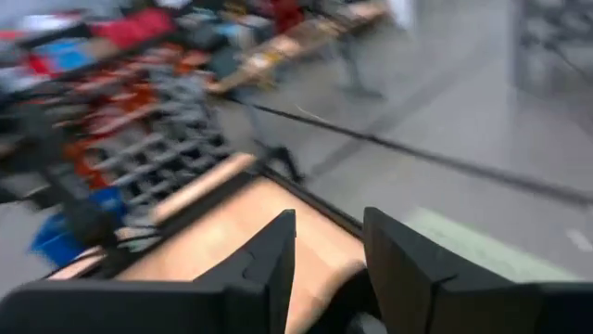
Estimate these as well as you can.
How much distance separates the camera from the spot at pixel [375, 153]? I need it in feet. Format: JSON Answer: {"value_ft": 7.2}
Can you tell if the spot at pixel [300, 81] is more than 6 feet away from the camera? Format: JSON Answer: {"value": true}
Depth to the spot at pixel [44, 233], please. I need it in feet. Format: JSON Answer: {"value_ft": 6.6}
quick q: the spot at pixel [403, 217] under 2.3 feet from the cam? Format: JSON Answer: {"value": false}
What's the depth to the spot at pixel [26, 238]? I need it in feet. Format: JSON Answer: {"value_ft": 9.3}
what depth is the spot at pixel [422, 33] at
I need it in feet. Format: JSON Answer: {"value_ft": 13.2}
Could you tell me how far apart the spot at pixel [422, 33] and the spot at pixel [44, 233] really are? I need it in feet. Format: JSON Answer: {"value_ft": 15.0}
